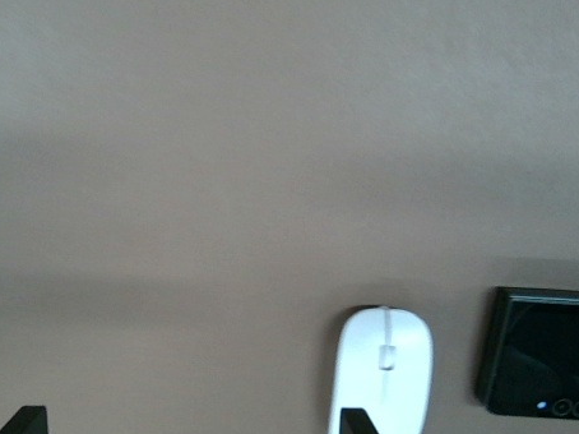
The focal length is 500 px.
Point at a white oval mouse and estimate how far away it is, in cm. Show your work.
Location: (387, 377)
Endpoints: (333, 380), (430, 390)
Size in the image = sqrt((430 - 333)^2 + (390 - 380)^2) = 98 px
Physical size: about 5.9 cm
Depth = focal length * physical size / size in the image = 500 * 5.9 / 98 = 30.1 cm
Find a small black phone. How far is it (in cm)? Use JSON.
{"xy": [551, 352], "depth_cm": 30.8}
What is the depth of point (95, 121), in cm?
28.4
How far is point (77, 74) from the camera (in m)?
0.278
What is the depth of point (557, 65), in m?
0.273
